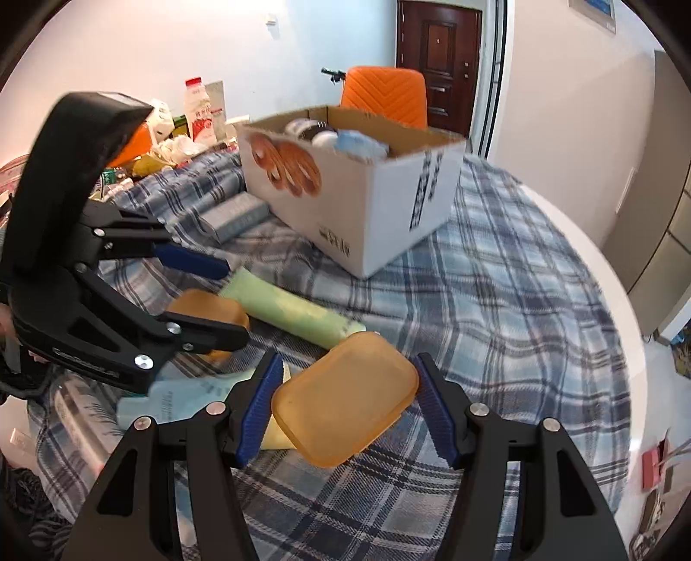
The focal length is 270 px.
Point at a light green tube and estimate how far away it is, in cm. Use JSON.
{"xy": [267, 302], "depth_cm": 17.1}
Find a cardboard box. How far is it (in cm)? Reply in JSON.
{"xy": [363, 213], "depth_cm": 16.0}
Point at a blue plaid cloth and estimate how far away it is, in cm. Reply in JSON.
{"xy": [495, 294], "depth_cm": 19.4}
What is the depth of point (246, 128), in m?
0.218
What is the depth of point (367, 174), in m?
0.139
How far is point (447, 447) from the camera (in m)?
0.066
